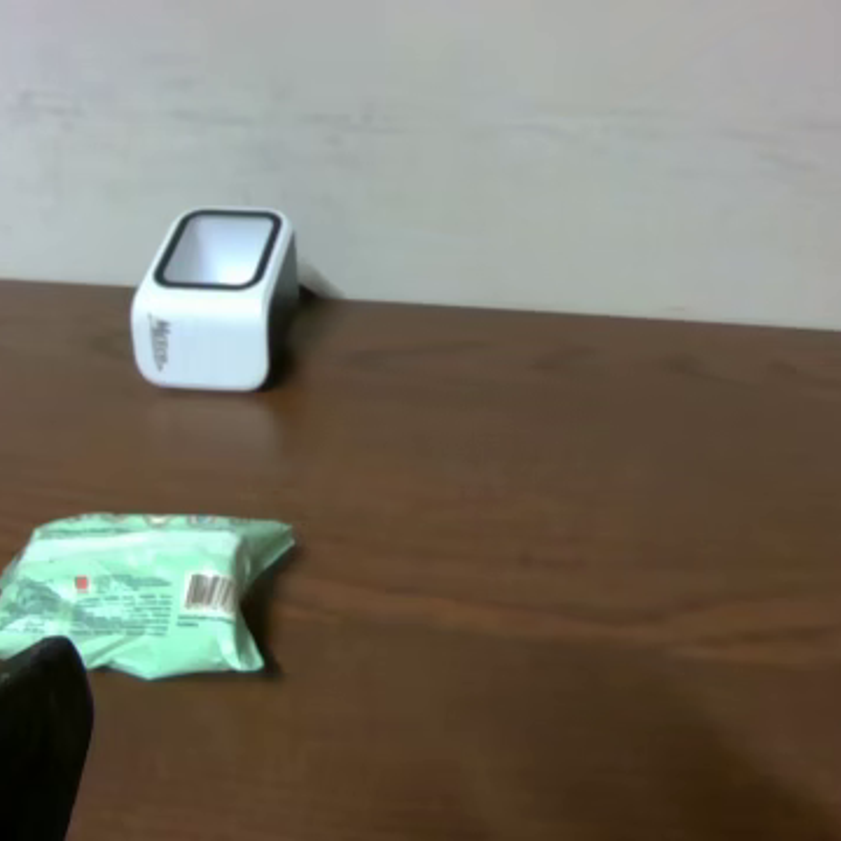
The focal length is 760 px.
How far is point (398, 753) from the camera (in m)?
0.28
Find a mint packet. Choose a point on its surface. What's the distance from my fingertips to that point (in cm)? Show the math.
Where the fingertips would meet: at (451, 695), depth ~ 9.5 cm
Mint packet: at (124, 582), depth ~ 30.0 cm
Forward = object depth - fingertip depth = 30.0 - 9.5 = 20.5 cm
Right of the fingertips ~ -13.0 cm
Down from the fingertips ~ 3.1 cm
Distance = sqrt(forward**2 + right**2 + down**2) = sqrt(20.5**2 + (-13.0)**2 + 3.1**2) = 24.5 cm
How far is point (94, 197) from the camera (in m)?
0.62
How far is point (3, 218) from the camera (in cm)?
64.0
